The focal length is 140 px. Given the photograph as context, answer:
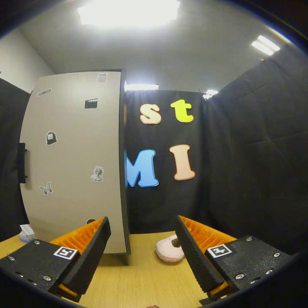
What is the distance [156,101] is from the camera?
3.809 ft

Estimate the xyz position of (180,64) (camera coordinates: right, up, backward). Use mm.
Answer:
(460, 1604, -1704)

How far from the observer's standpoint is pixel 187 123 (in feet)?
3.66

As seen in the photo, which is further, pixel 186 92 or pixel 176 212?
pixel 186 92

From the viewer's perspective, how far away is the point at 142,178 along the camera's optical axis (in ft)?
3.04

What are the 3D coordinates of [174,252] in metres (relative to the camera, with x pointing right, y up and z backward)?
(0.104, -0.485, -0.446)

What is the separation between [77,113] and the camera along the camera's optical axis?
336 mm

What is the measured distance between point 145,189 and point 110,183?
0.59 m

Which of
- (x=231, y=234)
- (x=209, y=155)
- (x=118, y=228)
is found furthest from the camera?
(x=209, y=155)

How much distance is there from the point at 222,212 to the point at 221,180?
0.26 meters

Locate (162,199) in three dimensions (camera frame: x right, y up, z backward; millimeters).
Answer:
(61, -361, -914)

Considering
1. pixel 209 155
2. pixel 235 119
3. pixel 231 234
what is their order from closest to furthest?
pixel 231 234 → pixel 235 119 → pixel 209 155

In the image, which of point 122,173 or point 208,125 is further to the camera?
point 208,125

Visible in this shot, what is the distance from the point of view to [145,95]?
3.835 ft

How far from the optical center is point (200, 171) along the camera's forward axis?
3.244 feet

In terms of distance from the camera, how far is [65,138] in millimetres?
310

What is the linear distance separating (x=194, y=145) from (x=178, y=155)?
16.4cm

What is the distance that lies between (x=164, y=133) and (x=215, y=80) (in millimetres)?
2019

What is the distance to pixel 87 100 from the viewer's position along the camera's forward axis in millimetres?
357

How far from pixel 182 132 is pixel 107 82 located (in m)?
0.79

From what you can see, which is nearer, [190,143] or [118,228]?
[118,228]

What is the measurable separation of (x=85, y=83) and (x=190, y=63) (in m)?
2.04

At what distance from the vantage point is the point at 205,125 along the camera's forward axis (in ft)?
3.67
